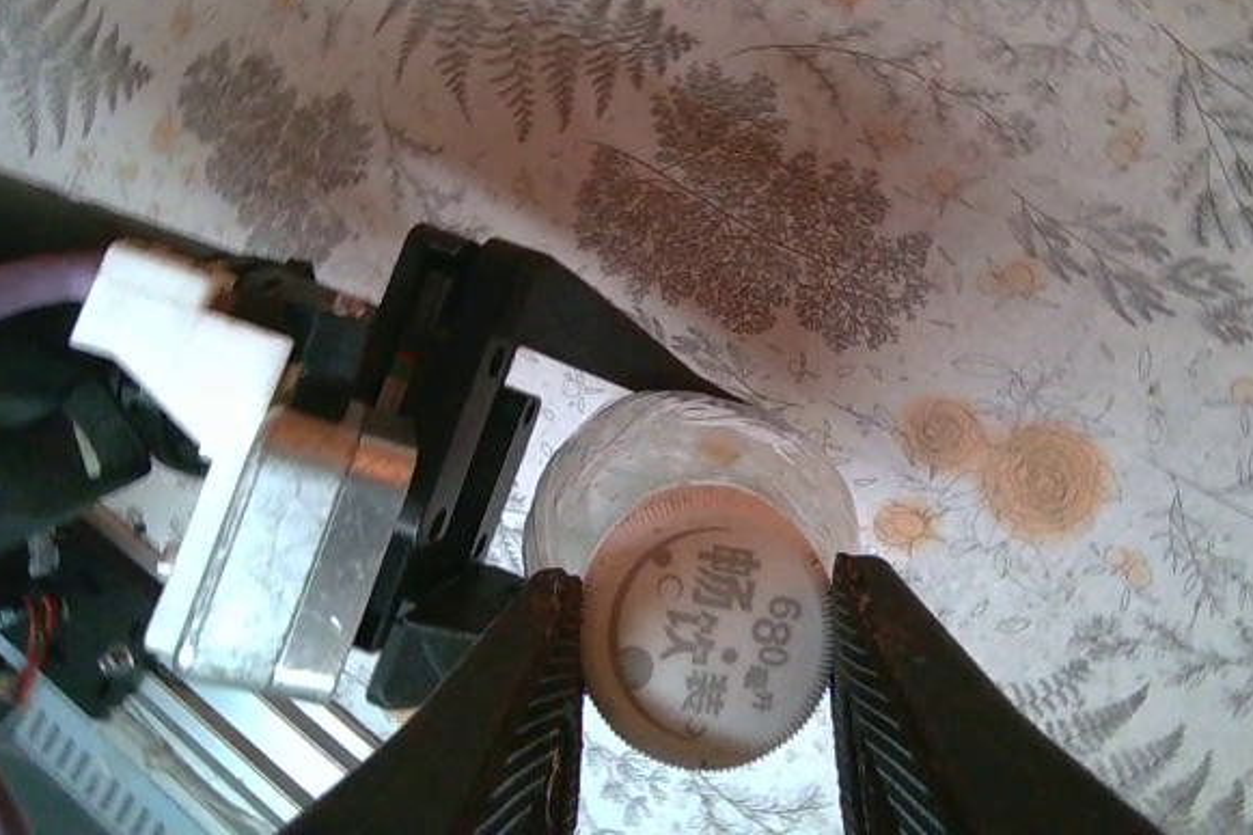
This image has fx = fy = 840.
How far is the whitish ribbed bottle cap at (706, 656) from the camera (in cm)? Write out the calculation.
Physical size ≈ 3.1 cm
Edges: (706, 486), (706, 767)
Size in pixels = 767 − 486 = 281 px
Depth = focal length × physical size ÷ size in pixels = 840 × 3.1 ÷ 281 = 9.3 cm
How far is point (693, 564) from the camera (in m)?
0.094
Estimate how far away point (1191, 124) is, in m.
0.311
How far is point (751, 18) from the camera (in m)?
0.353
